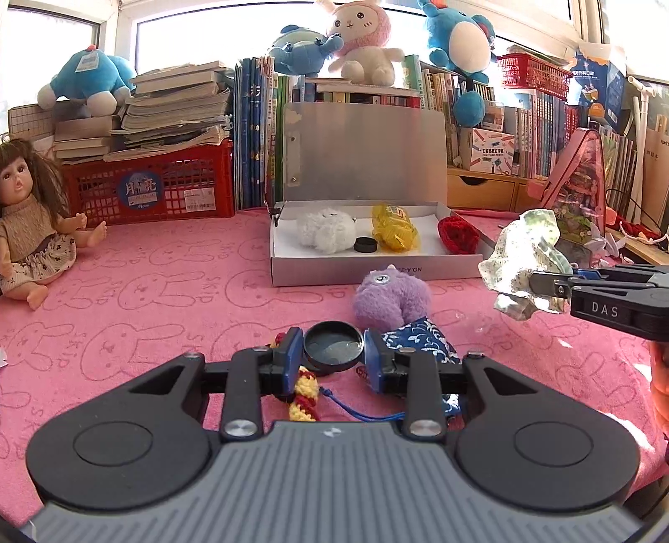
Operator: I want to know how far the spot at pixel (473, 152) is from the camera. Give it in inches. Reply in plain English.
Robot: It's about 23.5 inches away.
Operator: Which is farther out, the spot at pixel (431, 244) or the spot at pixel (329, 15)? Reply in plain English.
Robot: I think the spot at pixel (329, 15).
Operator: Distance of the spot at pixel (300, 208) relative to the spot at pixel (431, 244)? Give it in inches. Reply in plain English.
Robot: The distance is about 8.9 inches.
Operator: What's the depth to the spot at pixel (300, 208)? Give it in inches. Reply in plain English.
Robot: Around 20.7 inches.
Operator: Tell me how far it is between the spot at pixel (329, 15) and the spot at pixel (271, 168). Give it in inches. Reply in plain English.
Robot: I'd say 16.3 inches.
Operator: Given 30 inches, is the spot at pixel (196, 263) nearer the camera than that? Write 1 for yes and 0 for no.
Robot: 1
